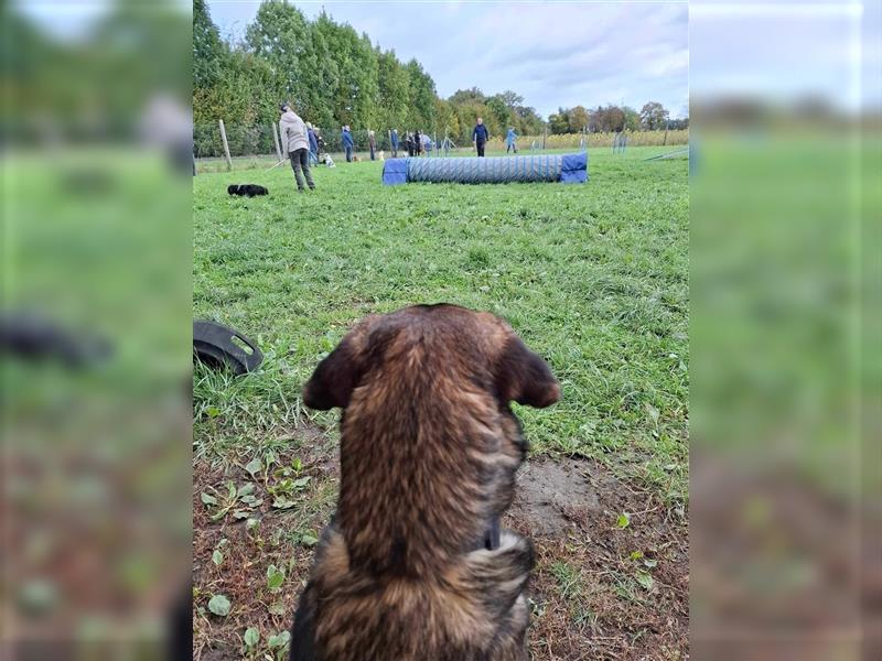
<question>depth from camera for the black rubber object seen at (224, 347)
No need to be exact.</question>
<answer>Around 330 cm</answer>
